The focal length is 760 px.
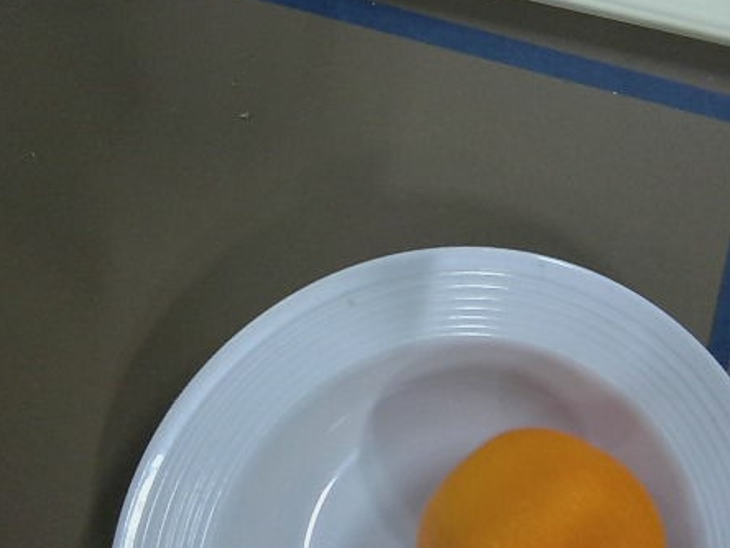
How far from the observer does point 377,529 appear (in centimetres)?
27.2

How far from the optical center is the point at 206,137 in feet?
0.887

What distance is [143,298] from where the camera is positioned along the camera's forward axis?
271 mm

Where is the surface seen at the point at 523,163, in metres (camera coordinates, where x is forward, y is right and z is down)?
(0.278, 0.058, -0.041)

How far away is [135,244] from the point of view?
27.0 cm

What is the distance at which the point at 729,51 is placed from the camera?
11.05 inches

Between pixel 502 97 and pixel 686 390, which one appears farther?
pixel 502 97

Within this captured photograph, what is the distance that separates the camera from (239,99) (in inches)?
10.66

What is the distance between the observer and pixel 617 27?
0.278 meters

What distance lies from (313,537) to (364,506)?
0.020 metres

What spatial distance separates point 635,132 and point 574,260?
5.3 centimetres

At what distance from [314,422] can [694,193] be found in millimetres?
163

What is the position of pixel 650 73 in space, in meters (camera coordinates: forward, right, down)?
(0.279, 0.107, -0.075)

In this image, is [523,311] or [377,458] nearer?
[523,311]

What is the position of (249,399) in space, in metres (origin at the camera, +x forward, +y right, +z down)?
(0.243, -0.036, 0.039)

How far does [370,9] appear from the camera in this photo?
0.272 metres

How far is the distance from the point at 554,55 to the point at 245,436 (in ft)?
0.568

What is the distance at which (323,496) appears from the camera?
26.7 cm

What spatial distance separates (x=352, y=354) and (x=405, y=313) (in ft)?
0.071

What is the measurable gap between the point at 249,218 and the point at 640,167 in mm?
146

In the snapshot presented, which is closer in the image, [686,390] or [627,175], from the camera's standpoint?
[686,390]
